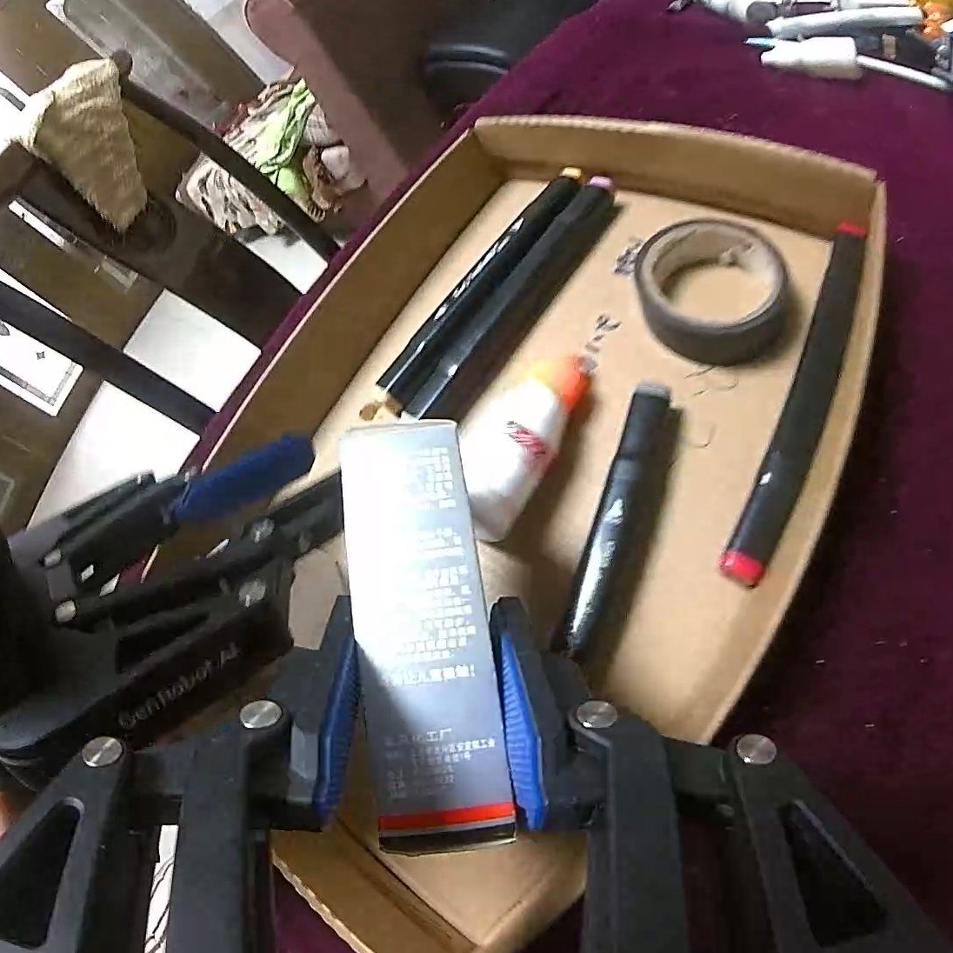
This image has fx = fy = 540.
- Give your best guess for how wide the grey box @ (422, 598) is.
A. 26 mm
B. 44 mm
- A
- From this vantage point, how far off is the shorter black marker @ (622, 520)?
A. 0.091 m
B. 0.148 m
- B
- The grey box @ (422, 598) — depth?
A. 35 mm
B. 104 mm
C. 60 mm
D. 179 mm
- B
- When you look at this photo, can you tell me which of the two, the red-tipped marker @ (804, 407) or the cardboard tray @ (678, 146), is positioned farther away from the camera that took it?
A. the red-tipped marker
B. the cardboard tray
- B
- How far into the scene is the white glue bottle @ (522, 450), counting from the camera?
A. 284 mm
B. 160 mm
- B
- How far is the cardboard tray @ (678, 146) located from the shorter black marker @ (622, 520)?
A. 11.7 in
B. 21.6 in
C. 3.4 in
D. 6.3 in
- D
